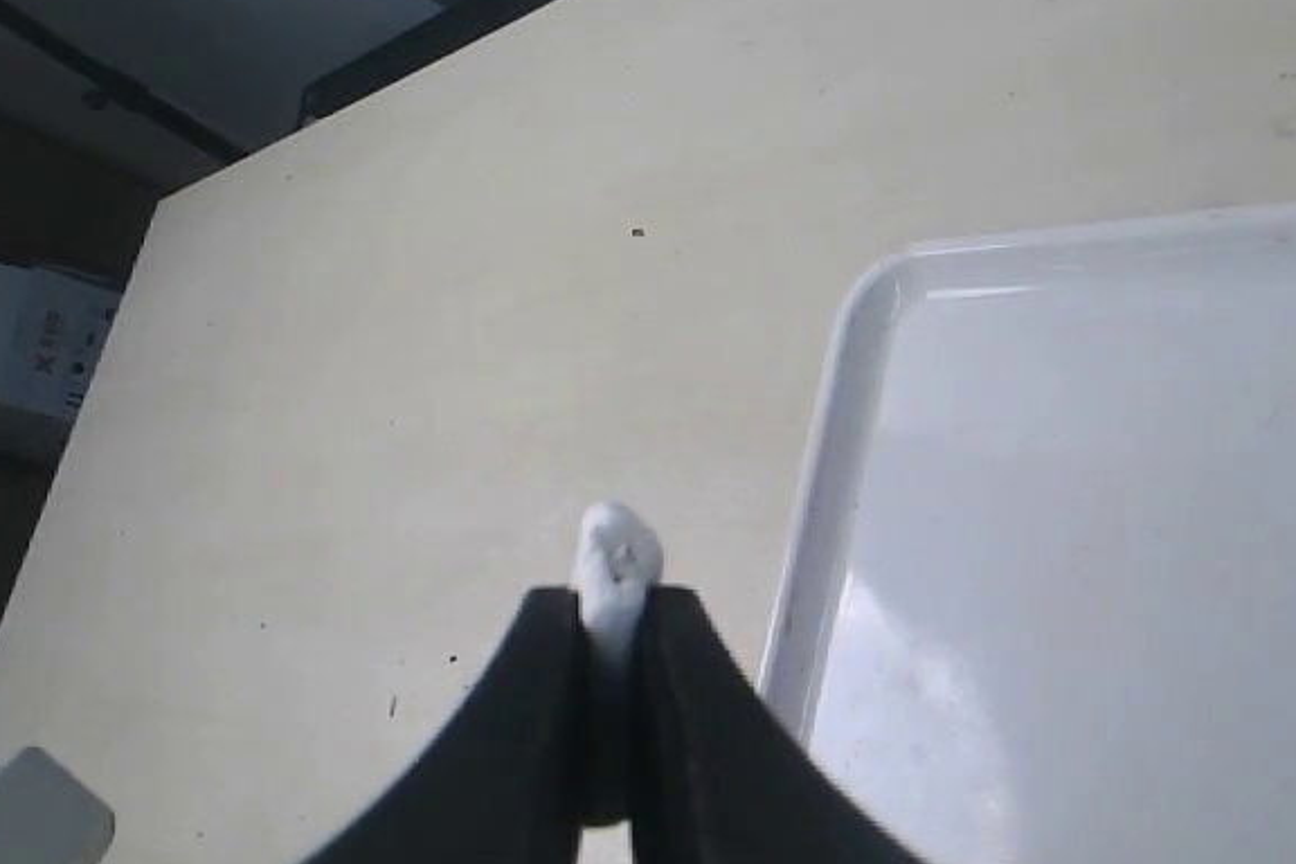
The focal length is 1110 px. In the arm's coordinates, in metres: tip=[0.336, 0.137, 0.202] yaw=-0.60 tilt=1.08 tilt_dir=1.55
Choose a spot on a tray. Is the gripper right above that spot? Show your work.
Tray: pixel (1054, 646)
Where the gripper would land: (1273, 816)
Offset right in the image ≈ -0.045 m
Offset up in the image ≈ 0.047 m
Image right, in the arm's axes = (cos(yaw), sin(yaw)) = (cos(-0.60), sin(-0.60)) = (0.825, -0.565)
Image up, in the arm's axes = (-sin(yaw), cos(yaw)) = (0.565, 0.825)
Move = offset right × image right + offset up × image up = -0.045 × (0.825, -0.565) + 0.047 × (0.565, 0.825) = (-0.011, 0.064) m
Goal = tip + move = (0.336, 0.137) + (-0.011, 0.064) = (0.325, 0.201) m
Distance to move = √((-0.011)² + 0.064²) = 0.065 m
Lined up (within 0.02 m)? 0.065 ≥ 0.02, so no
